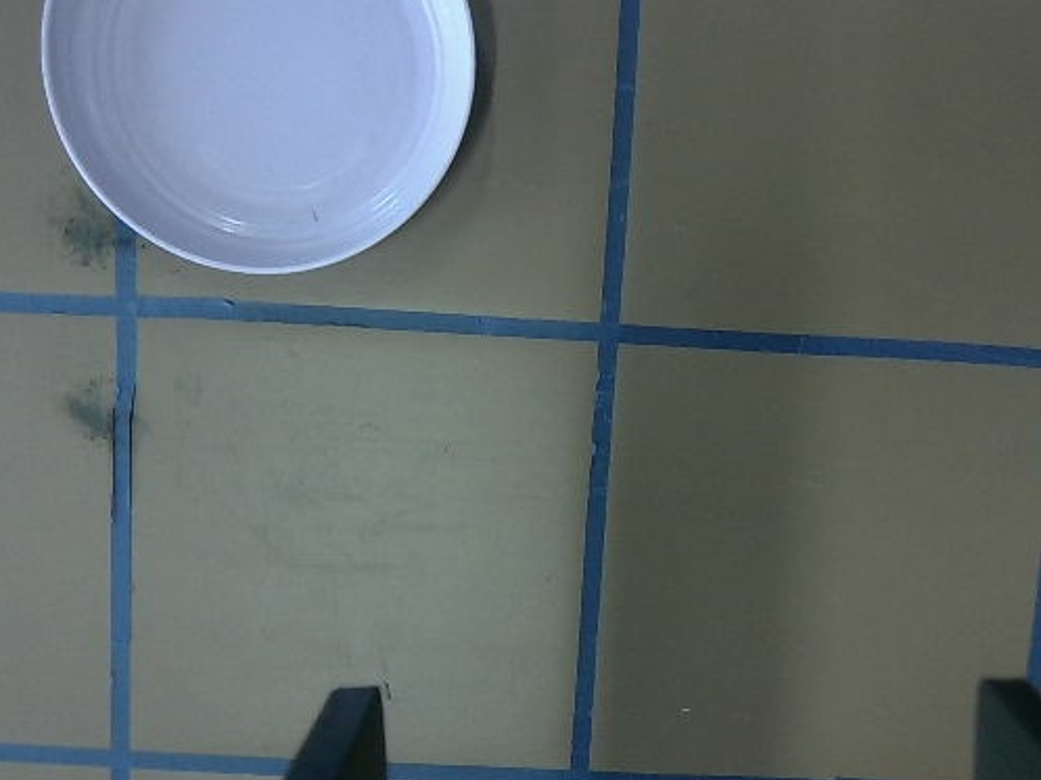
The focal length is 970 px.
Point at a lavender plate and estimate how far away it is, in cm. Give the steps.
Location: (258, 53)
Edges: (42, 63), (475, 63)
Size in pixels = 475 - 42 = 433 px
Real size ≈ 19.8 cm
Distance from the camera = focal length * real size / size in pixels = 970 * 19.8 / 433 = 44.4 cm
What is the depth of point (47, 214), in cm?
47.5
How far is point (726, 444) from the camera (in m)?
0.498
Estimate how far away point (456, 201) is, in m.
0.481
